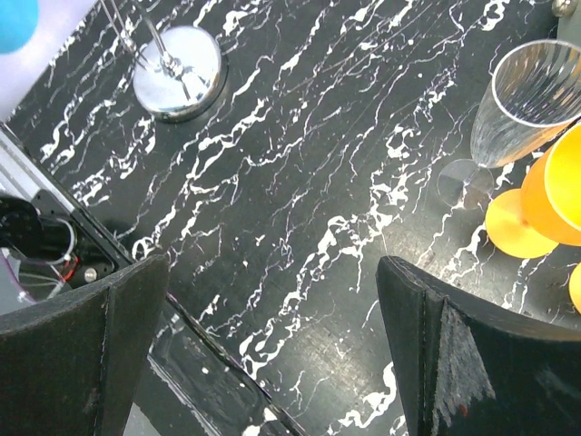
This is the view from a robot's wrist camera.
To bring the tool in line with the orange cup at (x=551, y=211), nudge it right.
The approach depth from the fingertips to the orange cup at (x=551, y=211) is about 2.6 inches.
